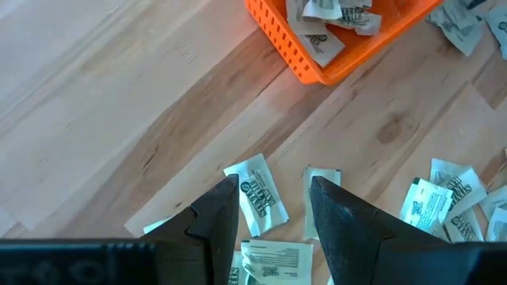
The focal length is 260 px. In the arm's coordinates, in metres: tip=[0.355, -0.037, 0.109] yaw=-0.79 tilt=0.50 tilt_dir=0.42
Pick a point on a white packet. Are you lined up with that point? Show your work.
White packet: pixel (261, 204)
Going straight down, the gripper lands at: (243, 183)
Gap right in the image ~ 0.016 m
Gap up in the image ~ -0.018 m
Image right, in the arm's axes = (cos(yaw), sin(yaw)) = (cos(-0.79), sin(-0.79)) = (0.704, -0.710)
Image up, in the arm's axes = (-sin(yaw), cos(yaw)) = (0.710, 0.704)
Move = gap right * image right + gap up * image up = 0.016 * (0.704, -0.710) + (-0.018) * (0.710, 0.704) = (-0.002, -0.024) m
Goal = tip + move = (0.355, -0.037) + (-0.002, -0.024) = (0.353, -0.061) m
Length of the move = sqrt((-0.002)**2 + (-0.024)**2) = 0.024 m
Lined up (within 0.02 m)? 0.024 >= 0.02, so no
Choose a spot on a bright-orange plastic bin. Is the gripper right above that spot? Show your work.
Bright-orange plastic bin: pixel (266, 11)
Going straight down, the gripper lands at: (243, 183)
Gap right in the image ~ 0.009 m
Gap up in the image ~ 0.124 m
Image right, in the arm's axes = (cos(yaw), sin(yaw)) = (cos(-0.79), sin(-0.79)) = (0.704, -0.710)
Image up, in the arm's axes = (-sin(yaw), cos(yaw)) = (0.710, 0.704)
Move = gap right * image right + gap up * image up = 0.009 * (0.704, -0.710) + 0.124 * (0.710, 0.704) = (0.094, 0.081) m
Goal = tip + move = (0.355, -0.037) + (0.094, 0.081) = (0.449, 0.044) m
Length of the move = sqrt(0.094**2 + 0.081**2) = 0.124 m
Lined up (within 0.02 m)? 0.124 >= 0.02, so no
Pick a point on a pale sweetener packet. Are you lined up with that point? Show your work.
Pale sweetener packet: pixel (277, 260)
Going straight down, the gripper lands at: (243, 183)
Gap right in the image ~ 0.029 m
Gap up in the image ~ -0.064 m
Image right, in the arm's axes = (cos(yaw), sin(yaw)) = (cos(-0.79), sin(-0.79)) = (0.704, -0.710)
Image up, in the arm's axes = (-sin(yaw), cos(yaw)) = (0.710, 0.704)
Move = gap right * image right + gap up * image up = 0.029 * (0.704, -0.710) + (-0.064) * (0.710, 0.704) = (-0.025, -0.066) m
Goal = tip + move = (0.355, -0.037) + (-0.025, -0.066) = (0.330, -0.103) m
Length of the move = sqrt((-0.025)**2 + (-0.066)**2) = 0.071 m
Lined up (within 0.02 m)? 0.071 >= 0.02, so no
